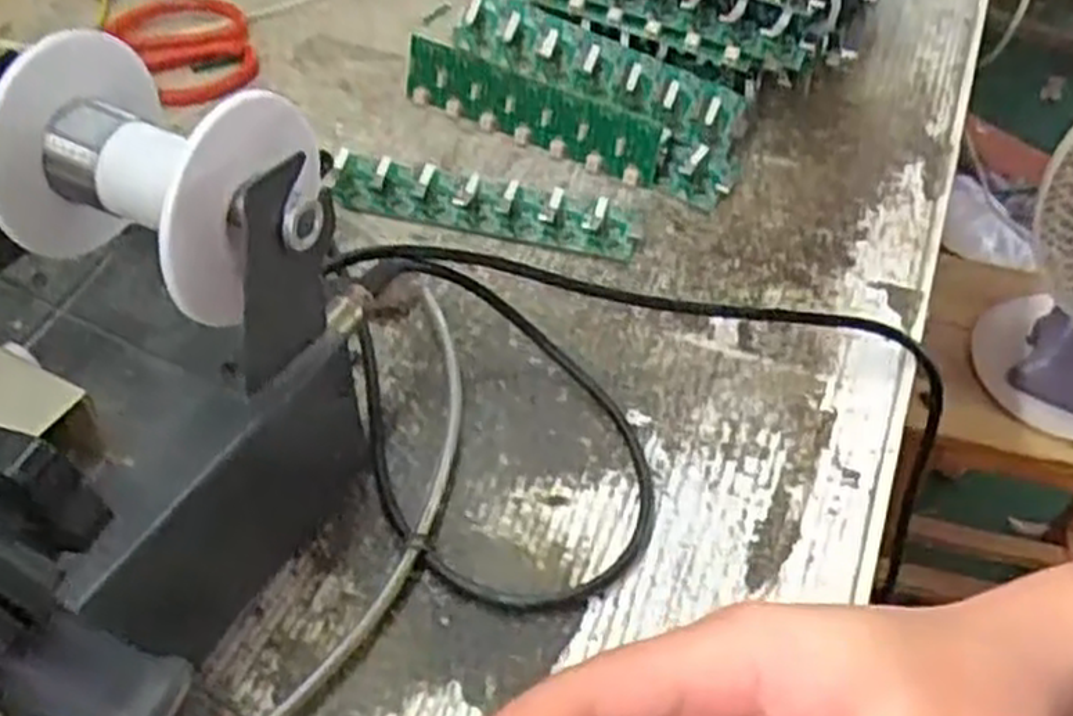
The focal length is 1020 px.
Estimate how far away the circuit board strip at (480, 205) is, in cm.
45.4
